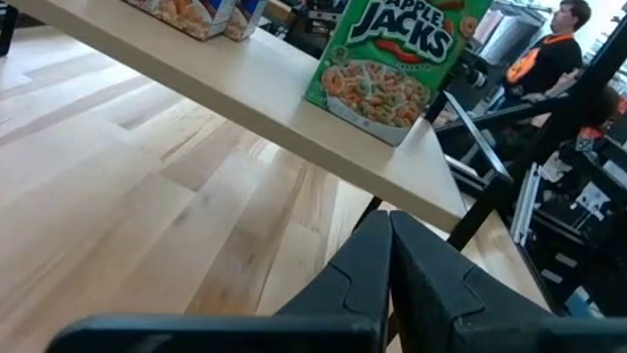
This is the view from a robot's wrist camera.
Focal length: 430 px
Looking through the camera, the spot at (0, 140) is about 0.351 m away.
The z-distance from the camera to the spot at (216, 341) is 0.036 m.
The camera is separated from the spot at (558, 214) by 0.890 m.
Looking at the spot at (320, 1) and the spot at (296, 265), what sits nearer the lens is the spot at (296, 265).
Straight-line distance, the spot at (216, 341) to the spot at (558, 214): 1.014 m.
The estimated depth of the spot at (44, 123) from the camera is 0.394 m.
